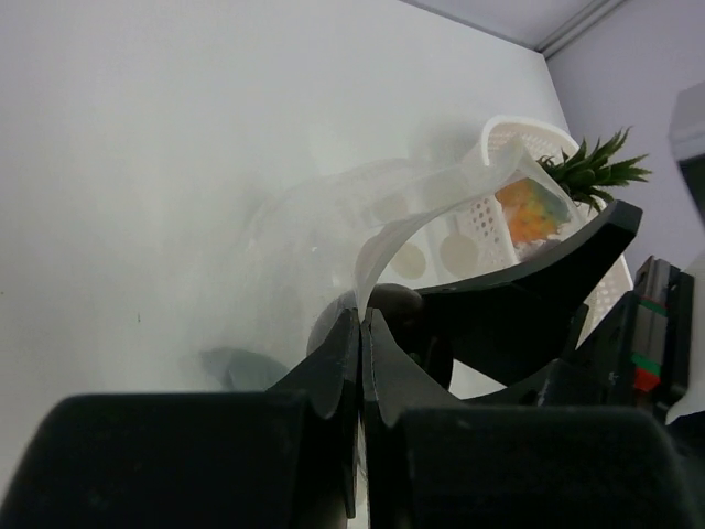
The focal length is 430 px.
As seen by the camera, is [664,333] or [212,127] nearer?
[664,333]

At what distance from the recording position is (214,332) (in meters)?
0.356

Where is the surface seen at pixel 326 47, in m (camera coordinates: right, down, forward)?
(-0.038, -0.264, 0.520)

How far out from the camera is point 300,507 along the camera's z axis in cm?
4.2

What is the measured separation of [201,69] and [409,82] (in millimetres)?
284

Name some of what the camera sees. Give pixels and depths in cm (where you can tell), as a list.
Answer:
- clear zip-top bag [364,209]
- white perforated basket [501,138]: 55.6 cm
- pineapple [548,196]

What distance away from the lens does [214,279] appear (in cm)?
36.8

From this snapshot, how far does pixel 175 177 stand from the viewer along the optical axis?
375 millimetres

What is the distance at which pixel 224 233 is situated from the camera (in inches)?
15.13

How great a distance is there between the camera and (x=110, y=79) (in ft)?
1.210

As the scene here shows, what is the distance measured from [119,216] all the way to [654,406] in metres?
0.362

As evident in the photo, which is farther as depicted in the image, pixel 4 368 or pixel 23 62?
pixel 23 62

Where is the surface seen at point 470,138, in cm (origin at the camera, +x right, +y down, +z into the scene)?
(16.3, -18.4, 62.2)

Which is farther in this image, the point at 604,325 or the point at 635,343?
the point at 604,325

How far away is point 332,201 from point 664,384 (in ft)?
1.190

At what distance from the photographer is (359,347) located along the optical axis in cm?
10.8

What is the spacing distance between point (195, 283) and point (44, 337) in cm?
10.9

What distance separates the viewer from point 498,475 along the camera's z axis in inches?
1.20
